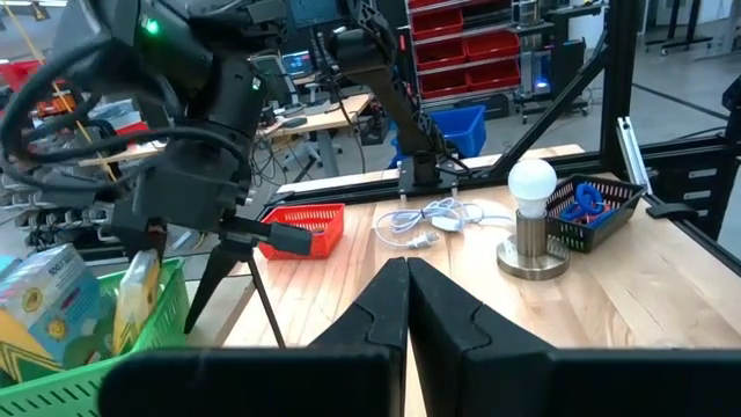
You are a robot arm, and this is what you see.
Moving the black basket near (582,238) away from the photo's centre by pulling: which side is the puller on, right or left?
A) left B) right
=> B
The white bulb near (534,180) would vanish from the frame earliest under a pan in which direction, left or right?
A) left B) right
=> A
